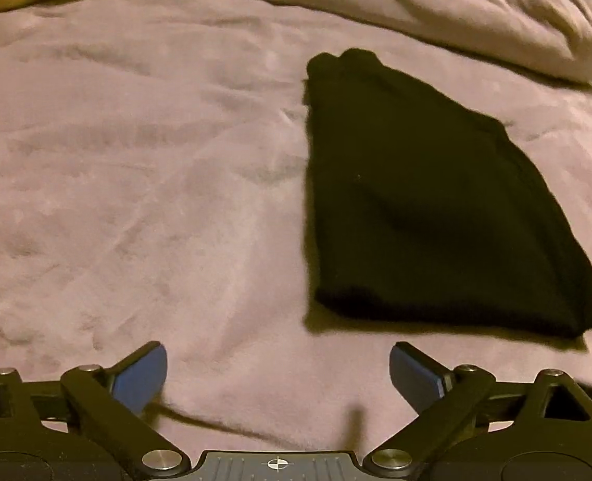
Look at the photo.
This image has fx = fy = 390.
Where in the image can you see a black folded garment? column 431, row 200
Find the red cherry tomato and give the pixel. Can't see any red cherry tomato
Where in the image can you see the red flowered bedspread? Not in frame
Estimate the camera's range to the purple bedspread at column 66, row 168. [cm] Roughly is fine. Spell it out. Twenty-four centimetres
